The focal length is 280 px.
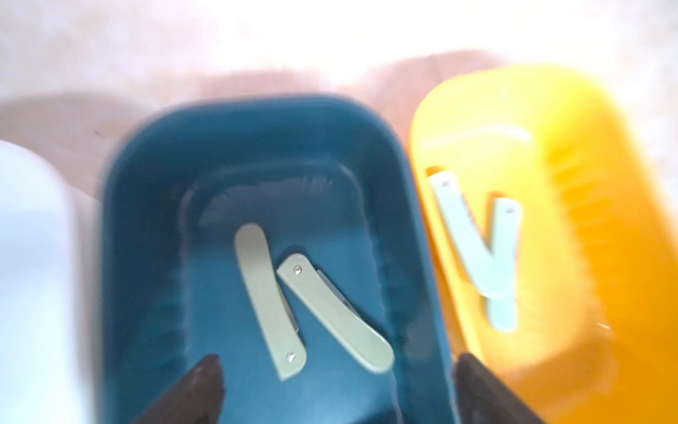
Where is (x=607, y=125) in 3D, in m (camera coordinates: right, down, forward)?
(0.197, -0.060, 0.207)

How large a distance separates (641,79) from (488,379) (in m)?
0.410

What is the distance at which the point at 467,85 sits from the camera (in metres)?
0.193

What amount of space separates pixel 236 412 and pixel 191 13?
11.66 inches

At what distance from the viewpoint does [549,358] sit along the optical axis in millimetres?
226

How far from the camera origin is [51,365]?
0.174 metres

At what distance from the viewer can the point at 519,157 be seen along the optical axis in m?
0.258

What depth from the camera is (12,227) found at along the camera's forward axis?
0.596 ft

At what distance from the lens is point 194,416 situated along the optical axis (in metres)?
0.079

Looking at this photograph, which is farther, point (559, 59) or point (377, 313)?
point (559, 59)

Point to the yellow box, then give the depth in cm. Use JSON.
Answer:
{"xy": [580, 224], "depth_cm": 23.8}

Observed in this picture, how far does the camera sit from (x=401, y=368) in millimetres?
202

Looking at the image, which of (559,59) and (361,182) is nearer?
(361,182)

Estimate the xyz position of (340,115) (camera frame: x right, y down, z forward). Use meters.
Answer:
(0.001, -0.057, 0.178)

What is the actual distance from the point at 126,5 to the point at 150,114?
97 mm

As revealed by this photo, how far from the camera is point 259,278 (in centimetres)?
19.5

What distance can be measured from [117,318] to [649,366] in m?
0.344
